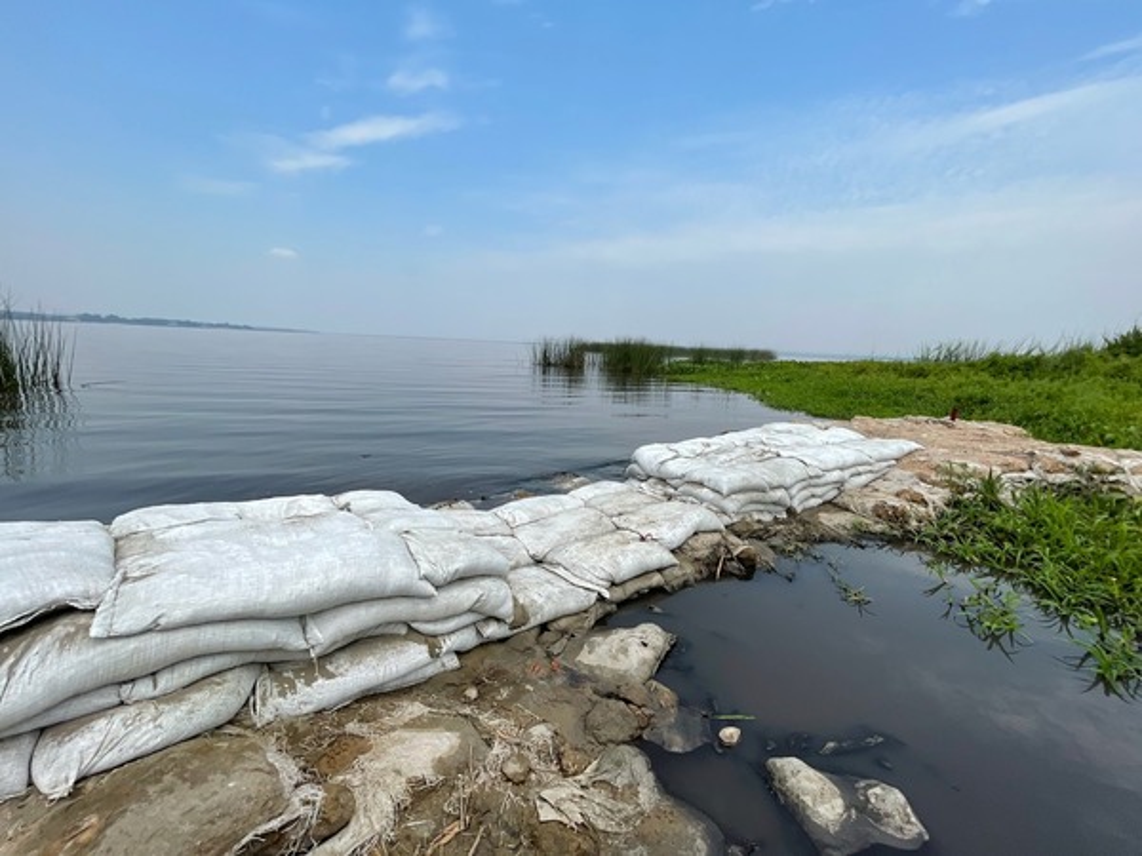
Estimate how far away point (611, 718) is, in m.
2.402
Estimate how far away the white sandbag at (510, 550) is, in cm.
357.2
